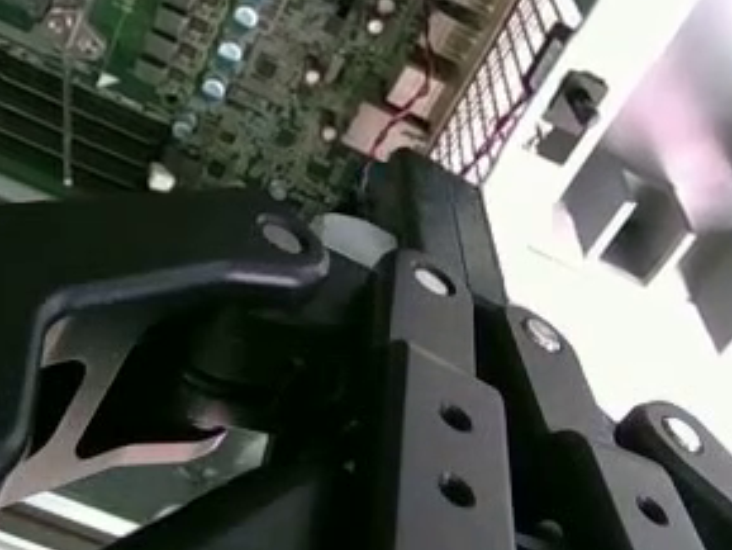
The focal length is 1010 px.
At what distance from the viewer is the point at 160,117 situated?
364mm

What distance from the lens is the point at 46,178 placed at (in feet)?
1.230

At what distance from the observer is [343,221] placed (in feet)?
0.455

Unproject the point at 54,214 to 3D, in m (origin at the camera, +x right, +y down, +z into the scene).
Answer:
(-0.031, -0.006, 0.098)

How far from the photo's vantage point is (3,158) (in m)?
0.372

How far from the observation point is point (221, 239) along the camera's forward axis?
0.352ft

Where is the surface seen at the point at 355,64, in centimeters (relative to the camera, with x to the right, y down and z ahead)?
(-0.4, -7.3, 35.2)

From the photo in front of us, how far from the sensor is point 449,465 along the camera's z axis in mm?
86

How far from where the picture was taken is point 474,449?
0.090 metres

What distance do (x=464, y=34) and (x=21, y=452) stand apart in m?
0.277

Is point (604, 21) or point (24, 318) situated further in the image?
point (604, 21)

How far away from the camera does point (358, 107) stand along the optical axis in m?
0.331

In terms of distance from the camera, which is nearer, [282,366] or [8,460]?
[8,460]

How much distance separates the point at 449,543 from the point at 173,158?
29.8 centimetres

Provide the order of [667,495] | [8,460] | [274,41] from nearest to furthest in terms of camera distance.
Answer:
1. [8,460]
2. [667,495]
3. [274,41]

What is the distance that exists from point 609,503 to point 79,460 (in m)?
0.052

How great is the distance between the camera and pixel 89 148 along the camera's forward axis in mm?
369

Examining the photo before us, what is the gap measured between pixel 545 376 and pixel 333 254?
0.099ft

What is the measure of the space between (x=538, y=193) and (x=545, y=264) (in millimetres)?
211

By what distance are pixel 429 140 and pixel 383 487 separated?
261mm

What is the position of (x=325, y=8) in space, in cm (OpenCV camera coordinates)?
(-1.4, -9.1, 34.2)

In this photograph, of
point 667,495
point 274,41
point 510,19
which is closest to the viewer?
point 667,495

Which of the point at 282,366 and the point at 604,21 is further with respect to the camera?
the point at 604,21
